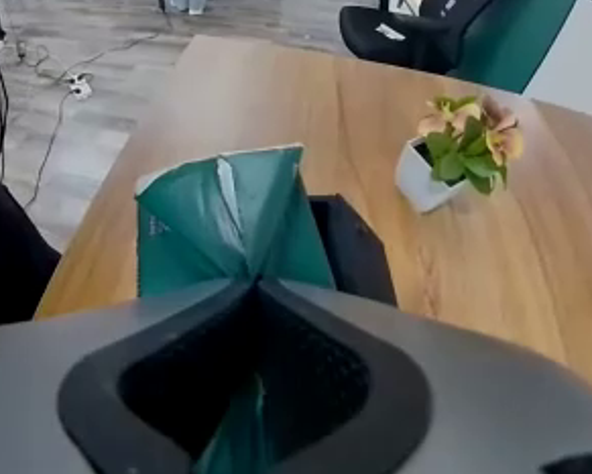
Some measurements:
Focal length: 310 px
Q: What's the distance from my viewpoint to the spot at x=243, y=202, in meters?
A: 0.129
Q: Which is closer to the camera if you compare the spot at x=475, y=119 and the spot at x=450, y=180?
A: spot at x=475, y=119
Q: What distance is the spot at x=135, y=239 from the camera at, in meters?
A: 0.288
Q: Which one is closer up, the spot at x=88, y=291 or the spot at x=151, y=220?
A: spot at x=151, y=220
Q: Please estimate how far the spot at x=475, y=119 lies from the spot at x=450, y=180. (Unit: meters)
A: 0.066
